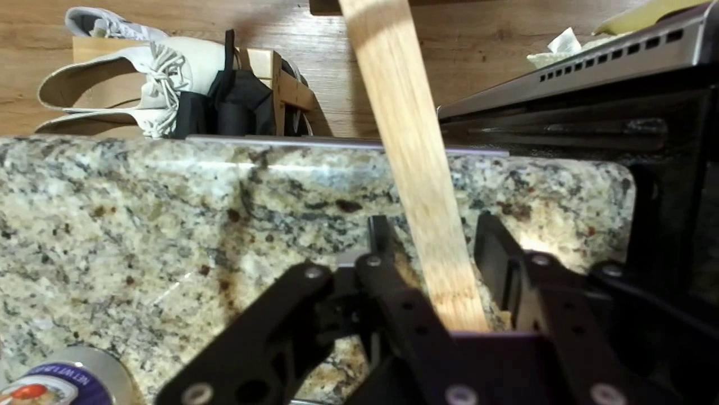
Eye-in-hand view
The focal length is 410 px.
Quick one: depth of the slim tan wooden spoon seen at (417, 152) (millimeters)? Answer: around 154 millimeters
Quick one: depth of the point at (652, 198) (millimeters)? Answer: around 168 millimeters
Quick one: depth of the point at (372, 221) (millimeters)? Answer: around 161 millimeters
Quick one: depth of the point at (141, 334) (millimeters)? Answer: around 185 millimeters
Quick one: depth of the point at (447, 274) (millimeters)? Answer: around 164 millimeters
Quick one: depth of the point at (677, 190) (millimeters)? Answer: around 158 millimeters
